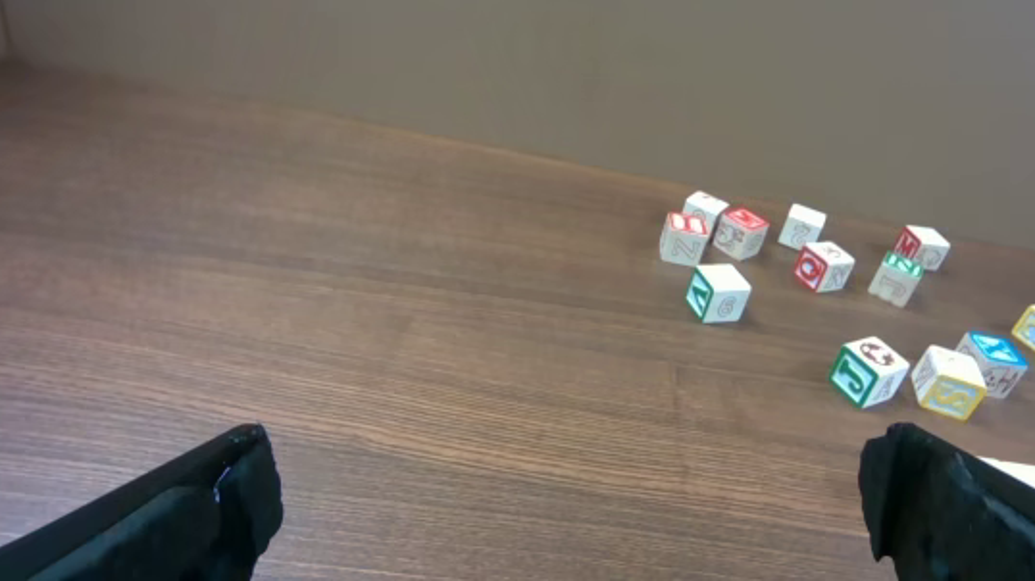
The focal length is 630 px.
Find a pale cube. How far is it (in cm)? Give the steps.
Pixel: (949, 385)
Opposite edges: (937, 413), (959, 355)
Size in pixels = √((959 − 937)² + (413 − 355)²) = 62 px
Actual size ≈ 3.9 cm
Depth = focal length × actual size ÷ size in pixels = 630 × 3.9 ÷ 62 = 39.6 cm
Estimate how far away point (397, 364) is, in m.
0.33
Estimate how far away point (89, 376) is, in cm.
28.8
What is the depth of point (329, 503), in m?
0.26
